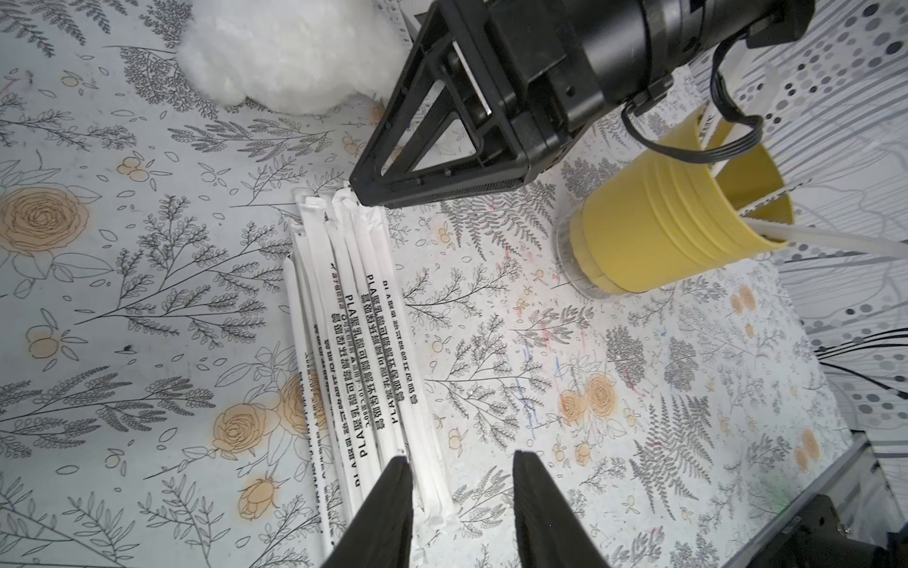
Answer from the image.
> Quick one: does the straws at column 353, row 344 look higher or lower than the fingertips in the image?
Higher.
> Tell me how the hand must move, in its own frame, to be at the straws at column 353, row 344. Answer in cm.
Left: 7.5 centimeters; down: 4.9 centimeters; forward: 12.3 centimeters.
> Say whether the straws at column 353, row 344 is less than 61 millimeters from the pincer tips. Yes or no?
No.
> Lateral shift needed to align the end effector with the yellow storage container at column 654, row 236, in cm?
Right: 15.0 centimeters.
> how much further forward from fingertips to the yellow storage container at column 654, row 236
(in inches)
6.9 inches.
